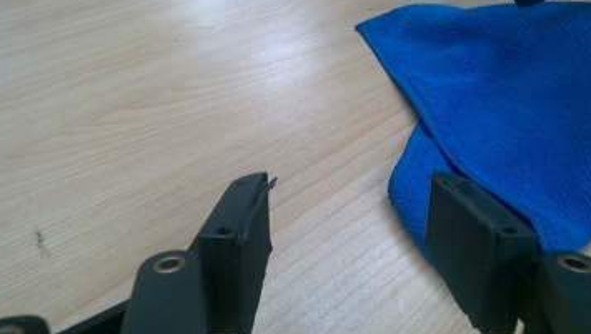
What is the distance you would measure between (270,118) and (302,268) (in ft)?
0.313

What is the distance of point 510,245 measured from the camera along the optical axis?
67 millimetres

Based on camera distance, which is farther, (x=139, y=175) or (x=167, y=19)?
(x=167, y=19)

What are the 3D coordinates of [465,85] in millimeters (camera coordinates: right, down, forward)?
(107, -51, 224)

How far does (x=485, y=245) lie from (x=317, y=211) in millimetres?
106

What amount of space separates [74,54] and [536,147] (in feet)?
0.976

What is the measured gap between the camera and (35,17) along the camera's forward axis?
0.287m

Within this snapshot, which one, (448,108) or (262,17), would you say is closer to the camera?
(448,108)

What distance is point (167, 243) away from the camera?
0.163 metres

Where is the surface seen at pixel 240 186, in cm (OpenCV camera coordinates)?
(-1.4, 0.5, 9.6)

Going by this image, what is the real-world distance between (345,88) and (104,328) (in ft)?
0.645

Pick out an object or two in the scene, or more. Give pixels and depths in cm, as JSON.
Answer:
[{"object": "cloth", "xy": [531, 105], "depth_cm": 19.7}]

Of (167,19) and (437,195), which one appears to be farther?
(167,19)

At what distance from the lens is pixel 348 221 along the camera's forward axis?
169mm

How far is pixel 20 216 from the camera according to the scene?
0.172 meters

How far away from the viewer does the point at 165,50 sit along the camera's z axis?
0.259m

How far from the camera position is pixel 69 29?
27.7 centimetres

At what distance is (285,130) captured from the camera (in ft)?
0.682
